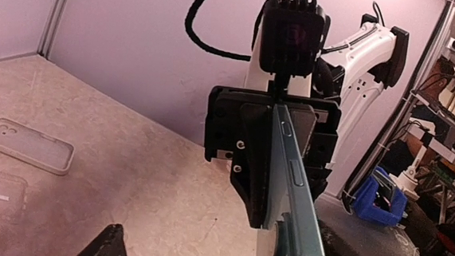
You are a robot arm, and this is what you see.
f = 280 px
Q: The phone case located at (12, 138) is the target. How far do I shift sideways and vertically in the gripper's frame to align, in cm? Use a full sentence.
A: To line the gripper up with the phone case located at (12, 138) in its own frame, it should move 32.1 cm left and 13.3 cm down.
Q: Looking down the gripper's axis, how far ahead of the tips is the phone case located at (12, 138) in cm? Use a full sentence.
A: The forward offset of the phone case located at (12, 138) from the gripper's fingertips along the gripper's pointing direction is 24.4 cm.
